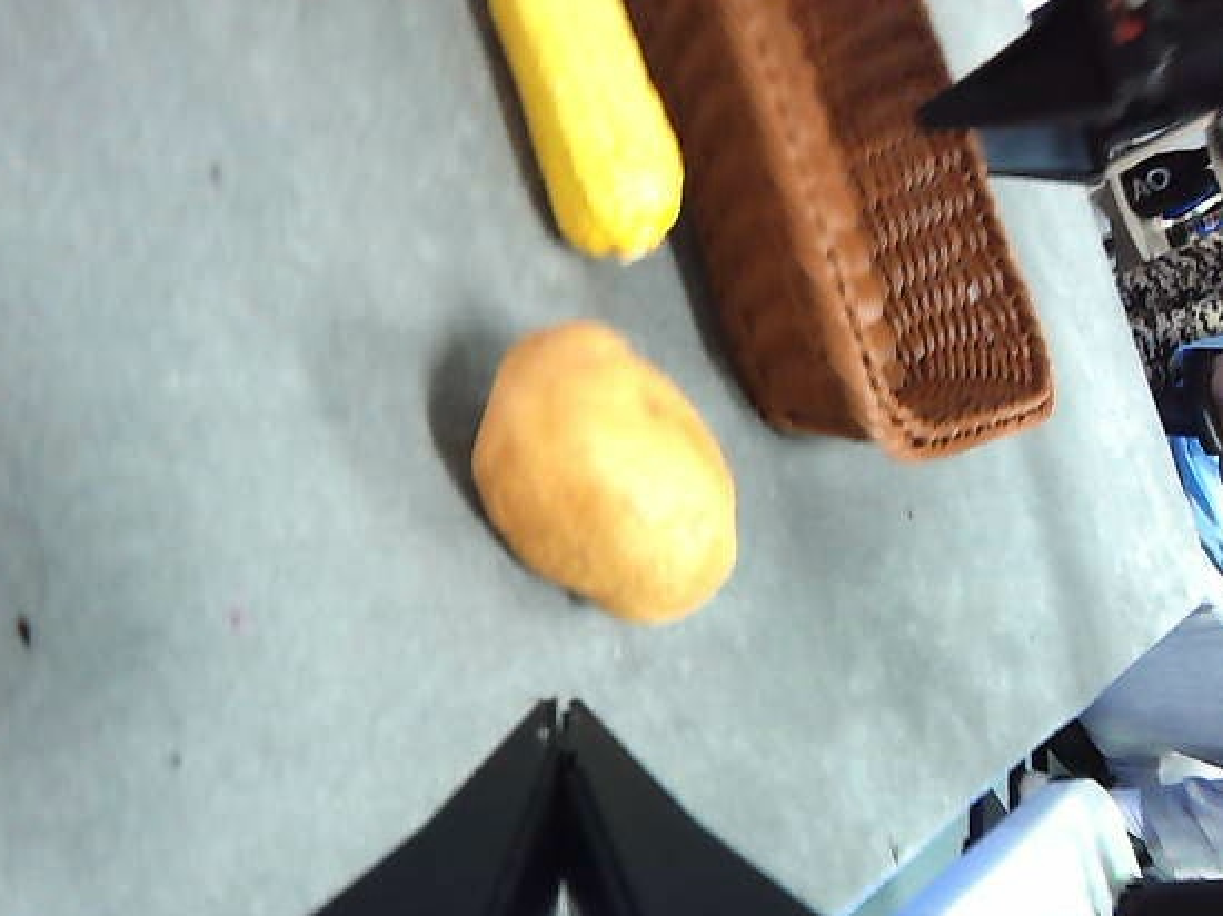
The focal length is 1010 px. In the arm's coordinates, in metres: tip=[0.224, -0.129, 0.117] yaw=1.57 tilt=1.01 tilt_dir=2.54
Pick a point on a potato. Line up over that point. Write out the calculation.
Potato: pixel (608, 468)
Spot straight below the gripper: (200, 824)
Gap right in the picture ~ 0.069 m
Gap up in the picture ~ 0.086 m
Picture right, in the arm's axes = (cos(yaw), sin(yaw)) = (cos(1.57), sin(1.57)) = (0.001, 1.000)
Picture up, in the arm's axes = (-sin(yaw), cos(yaw)) = (-1.000, 0.001)
Move = gap right * picture right + gap up * picture up = 0.069 * (0.001, 1.000) + 0.086 * (-1.000, 0.001) = (-0.086, 0.069) m
New position = tip + move = (0.224, -0.129) + (-0.086, 0.069) = (0.138, -0.060) m
Length of the move = sqrt((-0.086)**2 + 0.069**2) = 0.110 m
Lined up before the move (within 0.02 m)? 0.110 >= 0.02, so no
